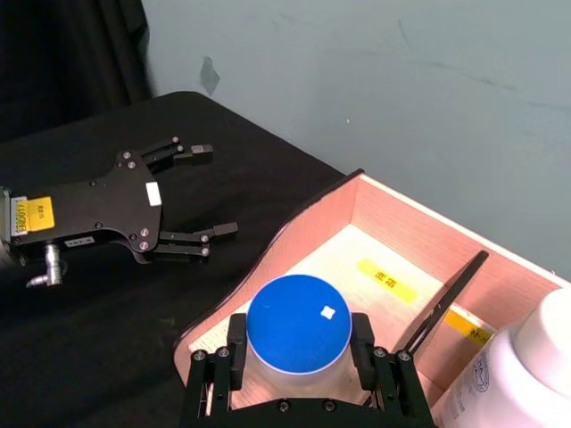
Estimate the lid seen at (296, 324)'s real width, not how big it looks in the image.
Approximately 4.6 cm.
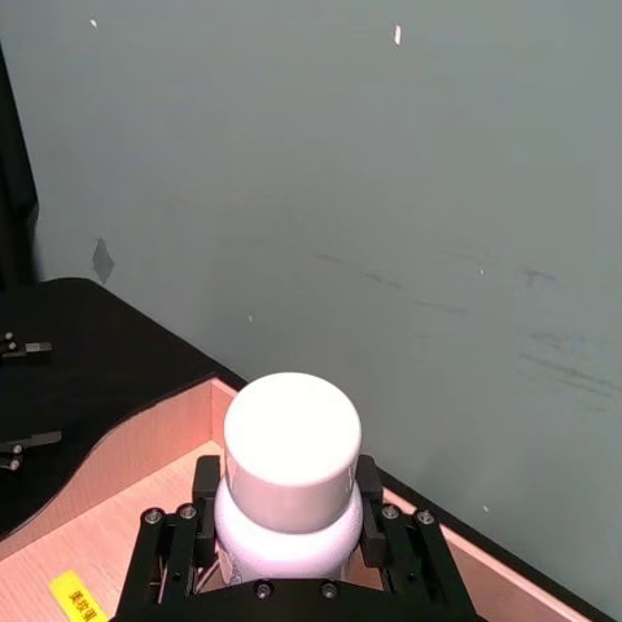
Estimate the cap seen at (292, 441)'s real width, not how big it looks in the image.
Approximately 3.1 cm.
